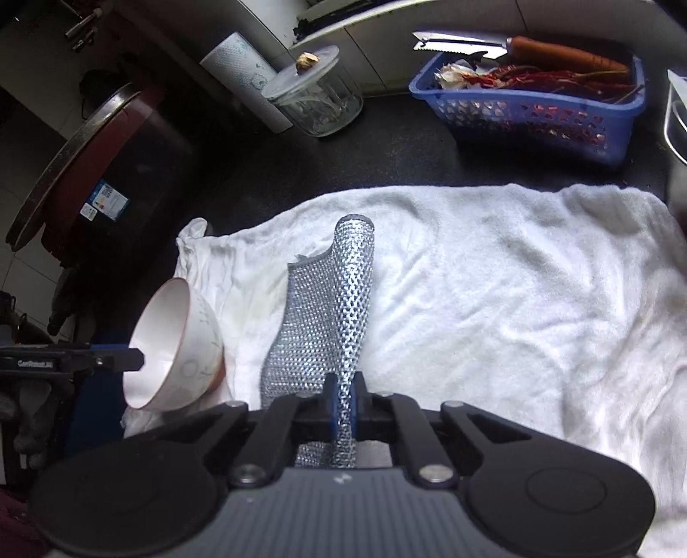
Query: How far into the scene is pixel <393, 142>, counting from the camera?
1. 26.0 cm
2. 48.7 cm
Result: 1.
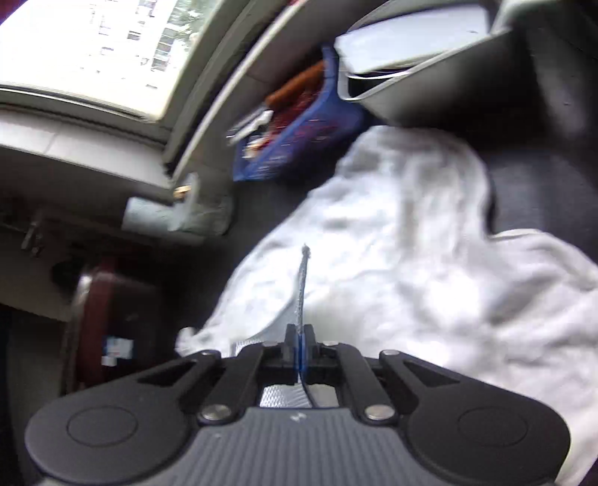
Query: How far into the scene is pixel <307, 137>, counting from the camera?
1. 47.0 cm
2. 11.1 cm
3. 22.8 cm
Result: 3.
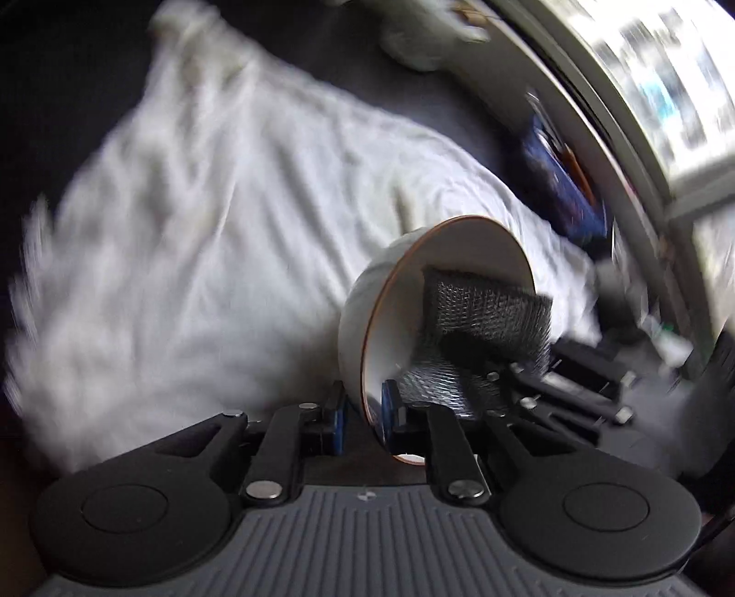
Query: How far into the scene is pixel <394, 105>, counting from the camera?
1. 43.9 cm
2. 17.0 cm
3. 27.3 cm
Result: 3.
